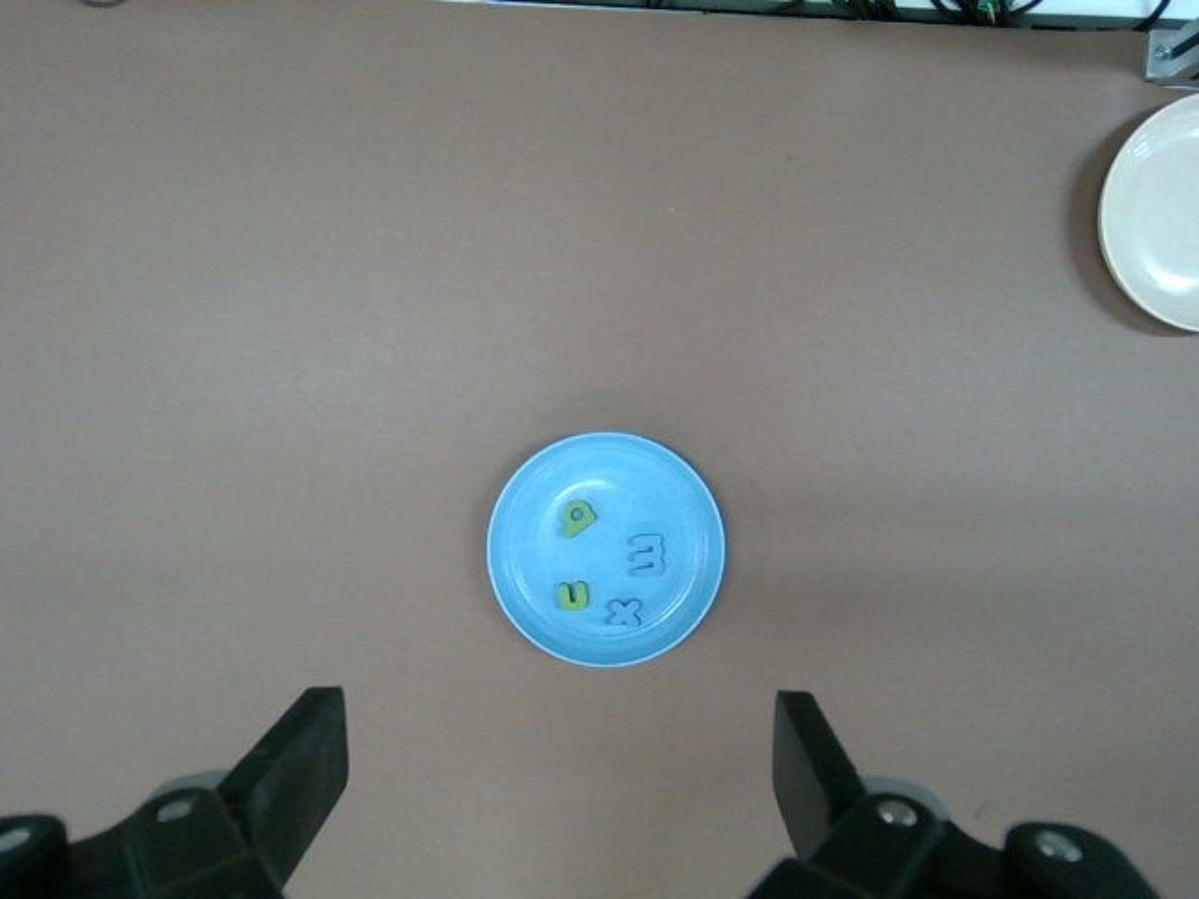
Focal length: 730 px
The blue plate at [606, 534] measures 19.9 centimetres across.
